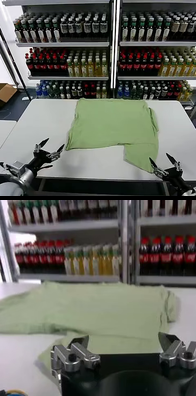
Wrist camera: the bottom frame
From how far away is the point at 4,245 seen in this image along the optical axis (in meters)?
2.248

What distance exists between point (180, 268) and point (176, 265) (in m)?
0.038

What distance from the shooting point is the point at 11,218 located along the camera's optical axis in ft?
4.636

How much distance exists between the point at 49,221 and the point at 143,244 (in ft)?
2.286

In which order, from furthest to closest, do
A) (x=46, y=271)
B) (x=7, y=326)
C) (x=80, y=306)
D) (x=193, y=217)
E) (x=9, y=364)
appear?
(x=46, y=271), (x=193, y=217), (x=80, y=306), (x=7, y=326), (x=9, y=364)

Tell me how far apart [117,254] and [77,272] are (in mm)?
325

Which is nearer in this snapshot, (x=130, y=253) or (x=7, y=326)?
(x=7, y=326)

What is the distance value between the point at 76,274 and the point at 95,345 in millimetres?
1031

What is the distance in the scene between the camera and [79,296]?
0.645 m

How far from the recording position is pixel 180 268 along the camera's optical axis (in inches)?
41.68

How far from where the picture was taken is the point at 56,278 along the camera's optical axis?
1.377m

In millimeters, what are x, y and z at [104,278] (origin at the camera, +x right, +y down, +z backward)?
(49, -134, -1228)

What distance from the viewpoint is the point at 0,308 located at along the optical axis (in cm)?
59.6

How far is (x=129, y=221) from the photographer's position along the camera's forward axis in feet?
3.343

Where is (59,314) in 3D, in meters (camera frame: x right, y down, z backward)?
(-0.107, 0.046, -0.513)

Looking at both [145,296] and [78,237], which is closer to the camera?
[145,296]

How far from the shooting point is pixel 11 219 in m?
1.415

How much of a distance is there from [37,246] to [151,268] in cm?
89.0

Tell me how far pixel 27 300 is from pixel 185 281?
895mm

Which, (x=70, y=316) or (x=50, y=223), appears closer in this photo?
(x=70, y=316)

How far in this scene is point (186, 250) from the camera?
1.016 metres

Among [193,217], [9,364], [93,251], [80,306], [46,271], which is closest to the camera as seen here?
[9,364]

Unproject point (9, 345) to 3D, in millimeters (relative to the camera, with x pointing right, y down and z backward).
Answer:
(-180, 97, -385)
